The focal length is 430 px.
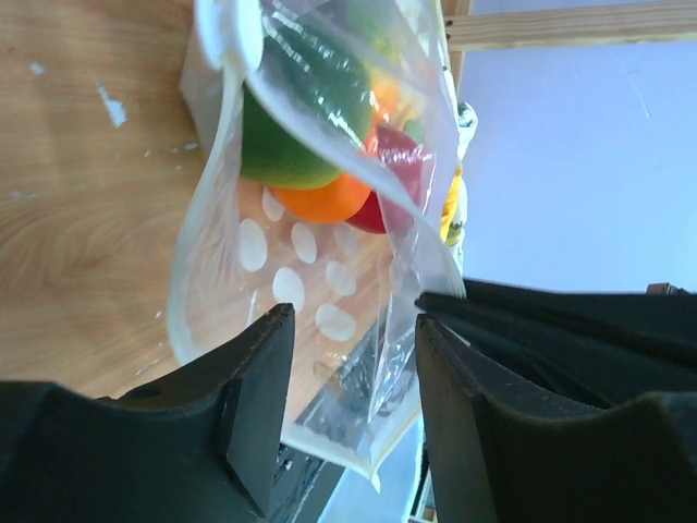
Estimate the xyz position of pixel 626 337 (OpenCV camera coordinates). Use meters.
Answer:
(0.074, 0.020, 0.115)

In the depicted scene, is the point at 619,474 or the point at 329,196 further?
the point at 329,196

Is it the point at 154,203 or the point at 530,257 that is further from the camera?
the point at 530,257

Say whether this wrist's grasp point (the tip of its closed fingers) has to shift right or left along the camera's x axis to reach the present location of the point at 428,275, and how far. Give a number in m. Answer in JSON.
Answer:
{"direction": "right", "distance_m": 0.026}

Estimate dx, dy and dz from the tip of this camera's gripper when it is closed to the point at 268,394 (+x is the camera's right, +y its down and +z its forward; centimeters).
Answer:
(-2.2, 1.5, -4.0)

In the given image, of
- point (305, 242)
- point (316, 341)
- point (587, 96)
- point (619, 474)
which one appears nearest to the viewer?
point (619, 474)

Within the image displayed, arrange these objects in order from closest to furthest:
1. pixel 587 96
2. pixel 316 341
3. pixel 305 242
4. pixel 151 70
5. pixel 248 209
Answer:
pixel 151 70
pixel 248 209
pixel 305 242
pixel 316 341
pixel 587 96

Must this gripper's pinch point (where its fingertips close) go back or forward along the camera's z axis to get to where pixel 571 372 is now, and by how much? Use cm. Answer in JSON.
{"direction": "back", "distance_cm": 3.2}

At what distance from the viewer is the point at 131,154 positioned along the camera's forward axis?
0.550 feet

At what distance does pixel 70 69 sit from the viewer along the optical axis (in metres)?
0.141

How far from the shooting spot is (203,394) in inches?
2.87

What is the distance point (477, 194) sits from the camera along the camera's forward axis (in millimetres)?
783

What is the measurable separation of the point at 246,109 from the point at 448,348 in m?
0.136

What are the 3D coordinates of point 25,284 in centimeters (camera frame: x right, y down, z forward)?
(-10.6, 0.6, 13.5)

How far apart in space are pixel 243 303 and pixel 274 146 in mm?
100

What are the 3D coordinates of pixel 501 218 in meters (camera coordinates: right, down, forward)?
(0.270, -0.086, 0.782)

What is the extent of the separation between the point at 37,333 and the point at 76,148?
0.064 meters

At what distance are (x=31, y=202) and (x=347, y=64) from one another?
13.8 centimetres

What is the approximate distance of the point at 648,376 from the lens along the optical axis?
0.357ft

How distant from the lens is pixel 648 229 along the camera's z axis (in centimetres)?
69.7

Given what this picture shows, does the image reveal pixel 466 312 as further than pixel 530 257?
No

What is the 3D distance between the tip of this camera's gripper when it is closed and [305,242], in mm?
177

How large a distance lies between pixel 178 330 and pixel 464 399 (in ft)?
0.520

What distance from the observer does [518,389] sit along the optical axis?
81 mm

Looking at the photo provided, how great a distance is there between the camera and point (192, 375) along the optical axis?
8.5 cm

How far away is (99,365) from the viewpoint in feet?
0.537

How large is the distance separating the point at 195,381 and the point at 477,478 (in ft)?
0.177
